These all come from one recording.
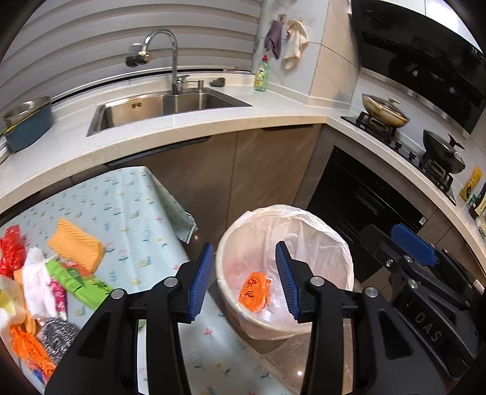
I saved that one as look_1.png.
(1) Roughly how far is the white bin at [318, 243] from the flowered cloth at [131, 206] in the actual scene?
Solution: 38.3 centimetres
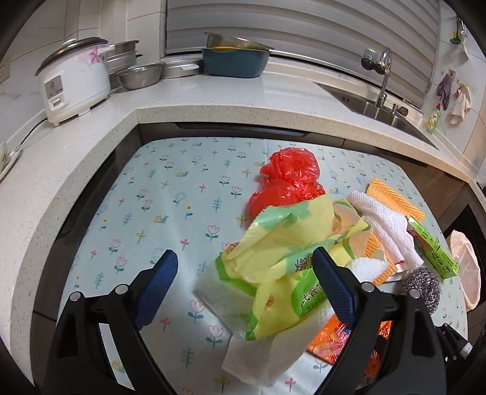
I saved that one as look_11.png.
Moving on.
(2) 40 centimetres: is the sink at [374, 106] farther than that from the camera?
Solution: yep
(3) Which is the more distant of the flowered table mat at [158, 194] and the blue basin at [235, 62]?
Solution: the blue basin
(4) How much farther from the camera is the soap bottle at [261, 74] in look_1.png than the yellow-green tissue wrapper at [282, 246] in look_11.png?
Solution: 74.6 centimetres
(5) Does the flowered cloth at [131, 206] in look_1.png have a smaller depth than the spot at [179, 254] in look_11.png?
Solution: nope
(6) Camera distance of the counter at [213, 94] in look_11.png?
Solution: 39.4 centimetres
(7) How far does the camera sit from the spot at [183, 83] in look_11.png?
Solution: 48.7 centimetres
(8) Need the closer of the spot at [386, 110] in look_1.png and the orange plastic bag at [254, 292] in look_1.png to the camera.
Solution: the orange plastic bag at [254, 292] in look_1.png
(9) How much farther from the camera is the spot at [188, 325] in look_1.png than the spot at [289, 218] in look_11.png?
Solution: 5.6 centimetres
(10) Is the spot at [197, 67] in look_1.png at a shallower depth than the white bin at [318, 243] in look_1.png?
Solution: nope
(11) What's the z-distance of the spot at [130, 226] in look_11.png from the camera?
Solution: 21.8 centimetres
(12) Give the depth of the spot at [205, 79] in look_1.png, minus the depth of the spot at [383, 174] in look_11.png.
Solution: 51.7 centimetres
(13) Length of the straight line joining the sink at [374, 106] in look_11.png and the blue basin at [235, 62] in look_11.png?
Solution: 72.8 centimetres
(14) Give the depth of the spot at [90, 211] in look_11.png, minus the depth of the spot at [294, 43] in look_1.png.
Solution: -47.3 centimetres
